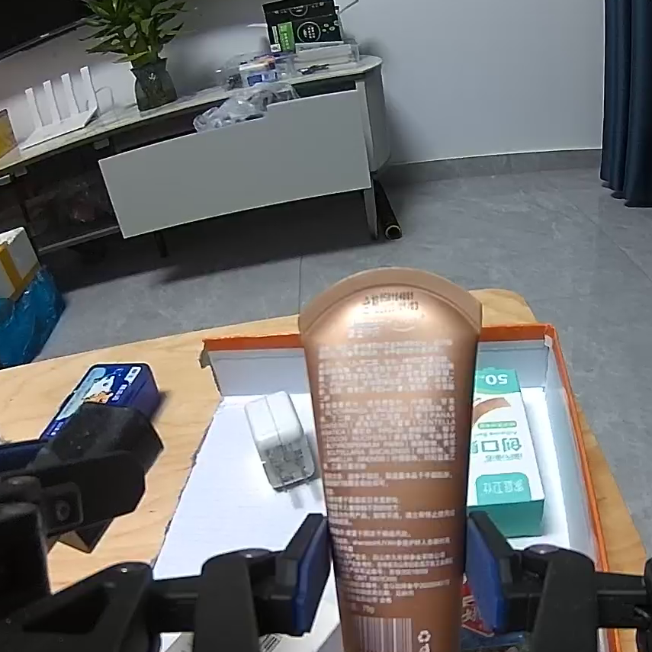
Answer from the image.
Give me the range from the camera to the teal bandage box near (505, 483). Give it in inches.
10.4 in
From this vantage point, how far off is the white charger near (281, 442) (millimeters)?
295 mm
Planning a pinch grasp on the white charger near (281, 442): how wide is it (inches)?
1.0 in
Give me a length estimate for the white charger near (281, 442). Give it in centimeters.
5.2 cm
